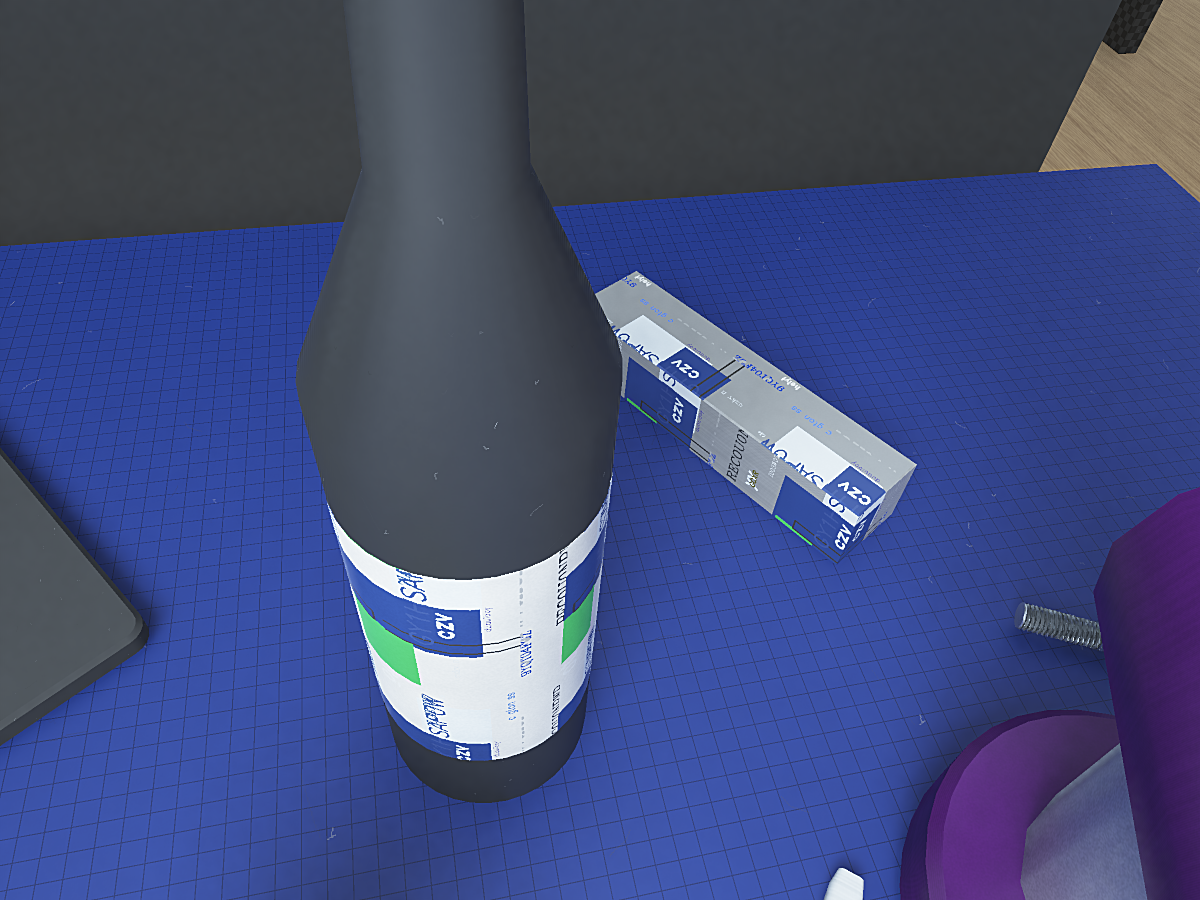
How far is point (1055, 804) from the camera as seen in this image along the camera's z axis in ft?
0.93

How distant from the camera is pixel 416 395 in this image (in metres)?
0.18

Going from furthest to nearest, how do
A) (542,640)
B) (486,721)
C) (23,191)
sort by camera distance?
(23,191), (486,721), (542,640)

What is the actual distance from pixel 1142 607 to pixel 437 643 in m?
0.18

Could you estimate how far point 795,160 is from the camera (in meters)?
0.73

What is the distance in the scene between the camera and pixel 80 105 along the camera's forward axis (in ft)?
1.91

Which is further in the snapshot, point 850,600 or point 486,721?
point 850,600

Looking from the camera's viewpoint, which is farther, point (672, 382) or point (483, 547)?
point (672, 382)

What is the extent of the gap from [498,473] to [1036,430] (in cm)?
37.8

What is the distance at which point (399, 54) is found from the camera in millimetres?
140

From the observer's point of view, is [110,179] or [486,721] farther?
[110,179]

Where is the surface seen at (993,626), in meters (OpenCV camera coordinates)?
(0.172, 0.077, 0.387)

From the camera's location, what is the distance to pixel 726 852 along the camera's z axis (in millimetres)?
318

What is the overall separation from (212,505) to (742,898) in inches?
10.96

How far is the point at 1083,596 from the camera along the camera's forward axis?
0.40m

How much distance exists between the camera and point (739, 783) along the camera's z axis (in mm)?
335

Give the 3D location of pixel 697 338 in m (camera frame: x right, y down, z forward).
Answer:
(0.049, -0.056, 0.442)

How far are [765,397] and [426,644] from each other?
232mm

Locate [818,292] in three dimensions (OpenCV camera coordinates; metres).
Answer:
(0.131, -0.095, 0.533)

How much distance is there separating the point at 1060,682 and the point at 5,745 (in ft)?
1.36

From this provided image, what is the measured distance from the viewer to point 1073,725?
1.053 feet

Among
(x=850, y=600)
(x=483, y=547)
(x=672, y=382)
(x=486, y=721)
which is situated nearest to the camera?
(x=483, y=547)

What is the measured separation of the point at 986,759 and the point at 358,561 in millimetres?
229
